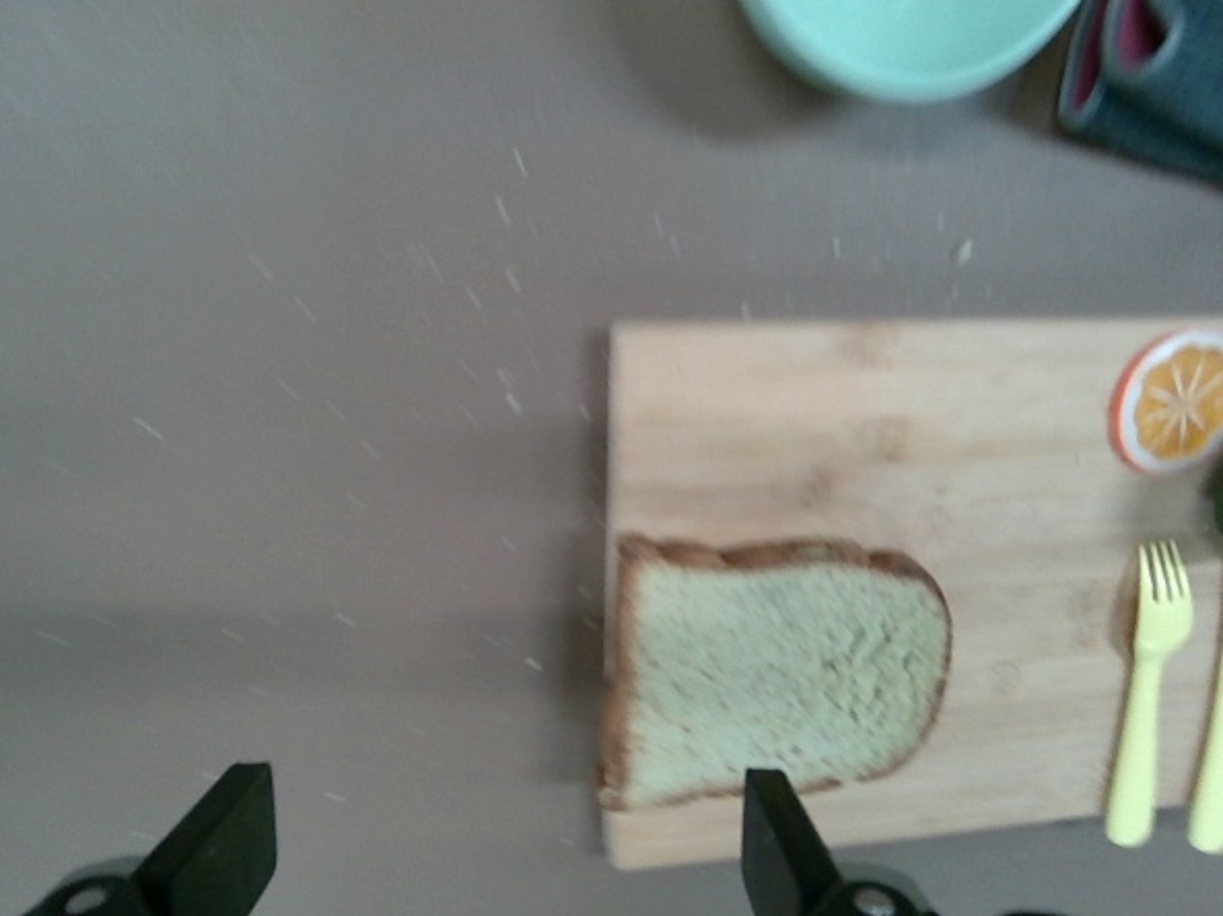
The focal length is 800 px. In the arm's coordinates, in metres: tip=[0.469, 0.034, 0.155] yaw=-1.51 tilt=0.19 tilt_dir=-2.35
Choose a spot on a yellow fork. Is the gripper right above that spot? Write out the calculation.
Yellow fork: at (1166, 591)
Where the gripper would land: (484, 545)
Error right in the picture ≈ 0.291 m
Error up in the picture ≈ -0.032 m
Picture right, in the arm's axes = (cos(yaw), sin(yaw)) = (cos(-1.51), sin(-1.51)) = (0.061, -0.998)
Picture up, in the arm's axes = (-sin(yaw), cos(yaw)) = (0.998, 0.061)
Move = error right × picture right + error up × picture up = 0.291 × (0.061, -0.998) + (-0.032) × (0.998, 0.061) = (-0.014, -0.292) m
Goal = tip + move = (0.469, 0.034) + (-0.014, -0.292) = (0.455, -0.258) m
Length of the move = √((-0.014)² + (-0.292)²) = 0.292 m
Lined up (within 0.02 m)? 0.292 ≥ 0.02, so no
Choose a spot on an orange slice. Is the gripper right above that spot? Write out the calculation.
Orange slice: at (1166, 412)
Where the gripper would land: (484, 545)
Error right in the picture ≈ 0.277 m
Error up in the picture ≈ 0.047 m
Picture right, in the arm's axes = (cos(yaw), sin(yaw)) = (cos(-1.51), sin(-1.51)) = (0.061, -0.998)
Picture up, in the arm's axes = (-sin(yaw), cos(yaw)) = (0.998, 0.061)
Move = error right × picture right + error up × picture up = 0.277 × (0.061, -0.998) + 0.047 × (0.998, 0.061) = (0.064, -0.274) m
Goal = tip + move = (0.469, 0.034) + (0.064, -0.274) = (0.533, -0.240) m
Length of the move = √(0.064² + (-0.274)²) = 0.281 m
Lined up (within 0.02 m)? 0.281 ≥ 0.02, so no
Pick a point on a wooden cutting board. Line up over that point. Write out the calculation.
Wooden cutting board: at (946, 443)
Where the gripper would land: (484, 545)
Error right in the picture ≈ 0.184 m
Error up in the picture ≈ 0.037 m
Picture right, in the arm's axes = (cos(yaw), sin(yaw)) = (cos(-1.51), sin(-1.51)) = (0.061, -0.998)
Picture up, in the arm's axes = (-sin(yaw), cos(yaw)) = (0.998, 0.061)
Move = error right × picture right + error up × picture up = 0.184 × (0.061, -0.998) + 0.037 × (0.998, 0.061) = (0.048, -0.181) m
Goal = tip + move = (0.469, 0.034) + (0.048, -0.181) = (0.517, -0.147) m
Length of the move = √(0.048² + (-0.181)²) = 0.187 m
Lined up before the move (within 0.02 m)? 0.187 ≥ 0.02, so no
